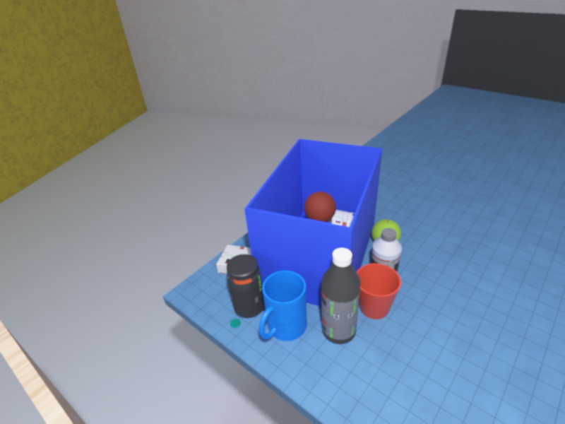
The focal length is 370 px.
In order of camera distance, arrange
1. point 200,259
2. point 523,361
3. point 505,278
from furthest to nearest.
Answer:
1. point 200,259
2. point 505,278
3. point 523,361

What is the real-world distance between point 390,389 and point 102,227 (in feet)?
7.725

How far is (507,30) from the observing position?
4.954ft

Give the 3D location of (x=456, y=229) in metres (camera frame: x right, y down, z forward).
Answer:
(0.438, 0.044, 0.929)

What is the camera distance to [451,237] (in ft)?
2.976

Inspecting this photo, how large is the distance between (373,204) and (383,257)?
152 mm

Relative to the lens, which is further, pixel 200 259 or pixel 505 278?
pixel 200 259

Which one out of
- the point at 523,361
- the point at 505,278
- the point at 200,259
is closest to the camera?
the point at 523,361

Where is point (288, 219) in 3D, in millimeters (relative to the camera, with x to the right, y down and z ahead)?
(11, 13, 654)

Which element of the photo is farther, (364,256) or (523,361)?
(364,256)

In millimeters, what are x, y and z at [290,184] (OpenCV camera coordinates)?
(19, -67, 884)

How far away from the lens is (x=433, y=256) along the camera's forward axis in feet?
2.818

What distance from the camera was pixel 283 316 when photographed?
0.658 metres

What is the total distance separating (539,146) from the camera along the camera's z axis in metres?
1.236

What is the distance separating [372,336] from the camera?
2.294 feet

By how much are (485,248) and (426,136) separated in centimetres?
59.9

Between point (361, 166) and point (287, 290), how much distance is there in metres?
0.348

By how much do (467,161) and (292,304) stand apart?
0.859m

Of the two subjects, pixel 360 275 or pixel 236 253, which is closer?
pixel 360 275

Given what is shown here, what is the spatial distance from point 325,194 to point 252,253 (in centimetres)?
18.8

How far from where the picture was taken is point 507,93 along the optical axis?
1.621 metres

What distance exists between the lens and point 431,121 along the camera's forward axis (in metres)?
1.444

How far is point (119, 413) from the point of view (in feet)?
4.884
